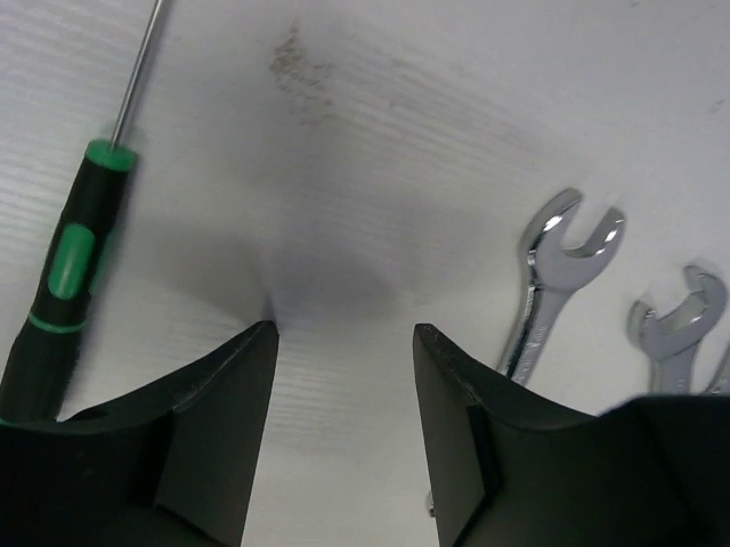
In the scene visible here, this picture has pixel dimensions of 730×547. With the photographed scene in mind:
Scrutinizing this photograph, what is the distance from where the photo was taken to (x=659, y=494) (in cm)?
3.5

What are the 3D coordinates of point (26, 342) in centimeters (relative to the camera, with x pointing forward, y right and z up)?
(11.9, -9.0, -1.7)

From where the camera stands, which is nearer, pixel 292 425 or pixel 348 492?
pixel 292 425

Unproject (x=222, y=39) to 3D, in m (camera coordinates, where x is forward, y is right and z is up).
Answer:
(0.102, -0.032, 0.056)

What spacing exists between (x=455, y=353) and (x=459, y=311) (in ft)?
0.184

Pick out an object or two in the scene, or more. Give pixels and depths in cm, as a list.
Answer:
- green-black screwdriver [72, 262]: 11.3 cm

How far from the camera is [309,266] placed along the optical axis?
14.0 centimetres

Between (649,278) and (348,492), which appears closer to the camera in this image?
(649,278)

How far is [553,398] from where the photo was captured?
0.212 meters

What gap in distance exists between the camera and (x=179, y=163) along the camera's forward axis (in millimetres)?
114

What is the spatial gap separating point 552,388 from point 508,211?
10.3 cm

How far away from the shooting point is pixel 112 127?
106 mm

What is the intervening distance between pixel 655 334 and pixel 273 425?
0.564ft

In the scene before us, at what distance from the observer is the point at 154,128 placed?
0.108m

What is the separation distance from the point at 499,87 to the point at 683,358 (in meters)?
0.178

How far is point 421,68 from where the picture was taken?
11.6cm

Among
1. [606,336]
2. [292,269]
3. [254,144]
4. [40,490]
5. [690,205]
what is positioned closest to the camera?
[40,490]

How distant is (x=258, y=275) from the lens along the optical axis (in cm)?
13.7
